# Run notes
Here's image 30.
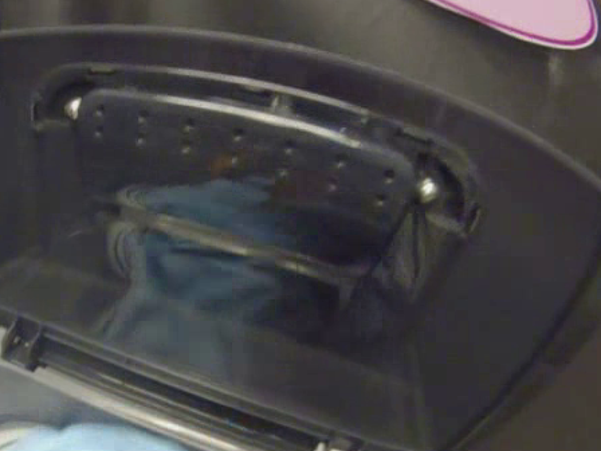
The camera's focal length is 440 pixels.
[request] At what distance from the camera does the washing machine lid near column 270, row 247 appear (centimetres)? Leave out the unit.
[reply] 19.3
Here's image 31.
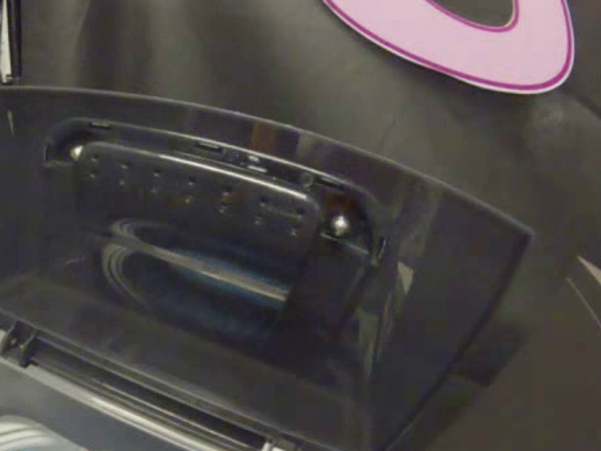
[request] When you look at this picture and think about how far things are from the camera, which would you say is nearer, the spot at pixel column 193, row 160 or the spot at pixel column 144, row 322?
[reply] spot at pixel column 193, row 160
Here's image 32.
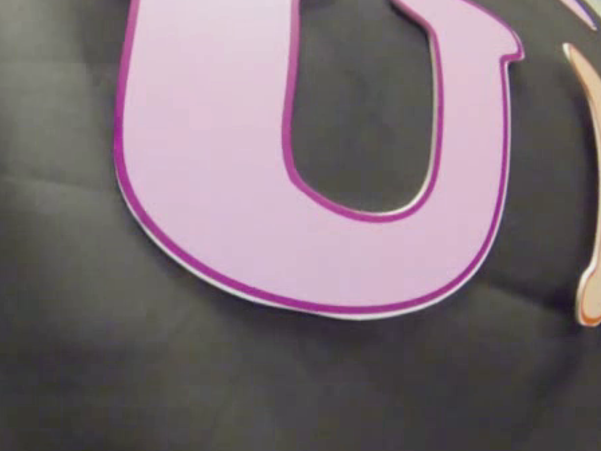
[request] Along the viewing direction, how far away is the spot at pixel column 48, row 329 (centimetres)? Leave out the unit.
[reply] 22.9
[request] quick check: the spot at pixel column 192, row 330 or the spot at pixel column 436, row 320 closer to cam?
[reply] spot at pixel column 192, row 330
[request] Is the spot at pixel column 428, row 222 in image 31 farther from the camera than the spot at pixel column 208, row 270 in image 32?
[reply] no
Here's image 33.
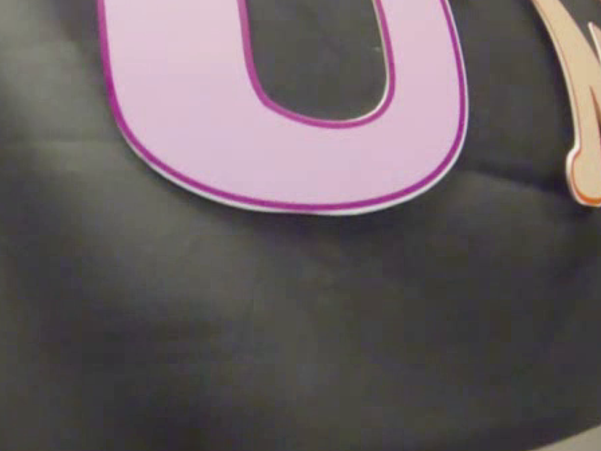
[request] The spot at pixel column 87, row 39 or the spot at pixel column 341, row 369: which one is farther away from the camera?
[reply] spot at pixel column 341, row 369
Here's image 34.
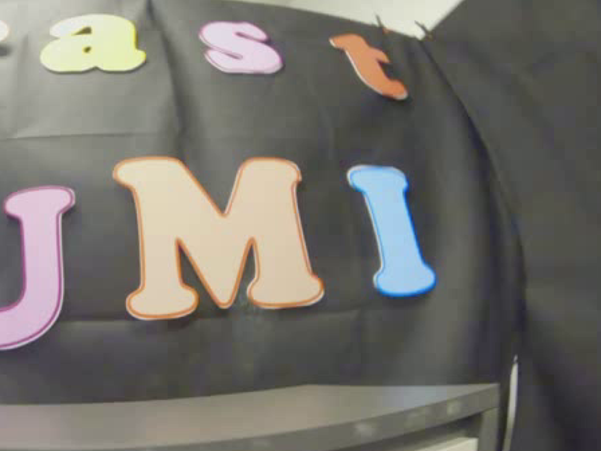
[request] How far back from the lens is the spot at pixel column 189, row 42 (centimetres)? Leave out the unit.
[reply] 58.4
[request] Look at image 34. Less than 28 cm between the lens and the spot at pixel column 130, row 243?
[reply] no
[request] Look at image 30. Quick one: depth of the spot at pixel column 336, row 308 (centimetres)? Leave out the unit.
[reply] 21.3
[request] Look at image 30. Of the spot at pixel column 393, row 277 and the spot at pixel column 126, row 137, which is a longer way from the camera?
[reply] spot at pixel column 393, row 277
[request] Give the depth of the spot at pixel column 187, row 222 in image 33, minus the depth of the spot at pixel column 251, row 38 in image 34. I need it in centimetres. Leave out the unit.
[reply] -37.9
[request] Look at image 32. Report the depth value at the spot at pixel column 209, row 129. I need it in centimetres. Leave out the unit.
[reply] 26.2
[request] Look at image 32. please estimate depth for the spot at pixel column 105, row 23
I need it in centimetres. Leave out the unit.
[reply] 24.5
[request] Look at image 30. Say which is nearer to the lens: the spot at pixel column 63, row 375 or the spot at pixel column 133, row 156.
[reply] spot at pixel column 133, row 156
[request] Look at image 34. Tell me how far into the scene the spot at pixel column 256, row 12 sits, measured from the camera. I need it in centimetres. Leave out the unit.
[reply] 67.1
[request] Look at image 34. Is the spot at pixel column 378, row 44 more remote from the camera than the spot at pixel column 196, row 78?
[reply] yes
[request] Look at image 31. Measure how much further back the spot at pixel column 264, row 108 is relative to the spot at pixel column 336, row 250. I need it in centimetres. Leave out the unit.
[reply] 19.5
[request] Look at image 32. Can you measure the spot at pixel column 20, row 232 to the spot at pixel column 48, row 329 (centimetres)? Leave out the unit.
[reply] 7.3
